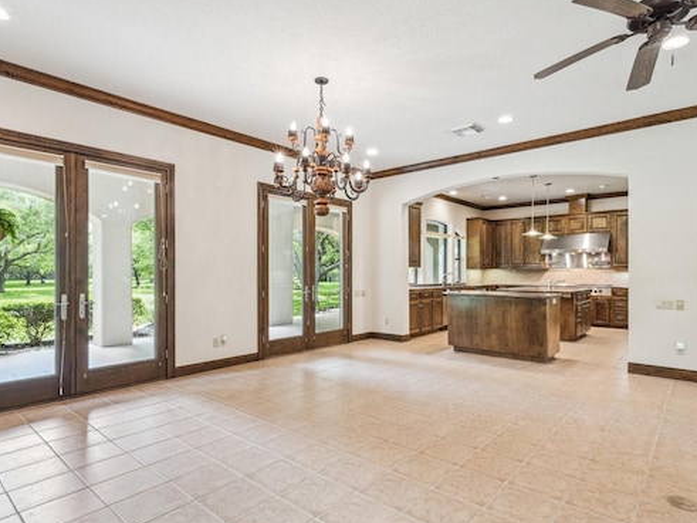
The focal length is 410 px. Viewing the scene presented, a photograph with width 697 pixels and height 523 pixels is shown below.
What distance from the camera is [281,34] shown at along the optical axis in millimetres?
3308

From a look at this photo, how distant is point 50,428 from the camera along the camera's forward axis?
136 inches

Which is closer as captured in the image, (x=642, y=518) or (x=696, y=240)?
(x=642, y=518)

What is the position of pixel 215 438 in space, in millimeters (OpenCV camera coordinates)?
(-1047, 1397, 3228)

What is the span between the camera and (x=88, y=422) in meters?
3.59

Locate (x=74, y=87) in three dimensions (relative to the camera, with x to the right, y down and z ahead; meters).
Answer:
(-2.75, -1.74, 4.28)

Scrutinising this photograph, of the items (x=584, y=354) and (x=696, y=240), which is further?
(x=584, y=354)

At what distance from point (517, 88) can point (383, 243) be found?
4033 mm

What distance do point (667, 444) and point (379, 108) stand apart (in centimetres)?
416

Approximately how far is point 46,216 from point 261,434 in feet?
10.2

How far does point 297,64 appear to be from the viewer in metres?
3.78

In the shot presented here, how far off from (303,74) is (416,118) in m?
1.70

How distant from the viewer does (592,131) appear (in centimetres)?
537

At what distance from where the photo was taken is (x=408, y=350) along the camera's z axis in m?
6.76

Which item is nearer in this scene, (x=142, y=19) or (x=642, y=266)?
(x=142, y=19)

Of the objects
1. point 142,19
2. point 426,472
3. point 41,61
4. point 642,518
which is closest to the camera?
point 642,518

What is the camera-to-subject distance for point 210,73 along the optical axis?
3.99 m

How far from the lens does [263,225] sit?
609cm

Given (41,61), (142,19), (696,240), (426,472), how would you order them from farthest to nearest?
1. (696,240)
2. (41,61)
3. (142,19)
4. (426,472)

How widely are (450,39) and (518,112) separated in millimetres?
1943

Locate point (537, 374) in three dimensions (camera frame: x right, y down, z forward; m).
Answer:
(2.39, 1.43, 5.08)

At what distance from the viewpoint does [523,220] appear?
34.4 feet

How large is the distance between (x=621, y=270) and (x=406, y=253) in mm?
5356
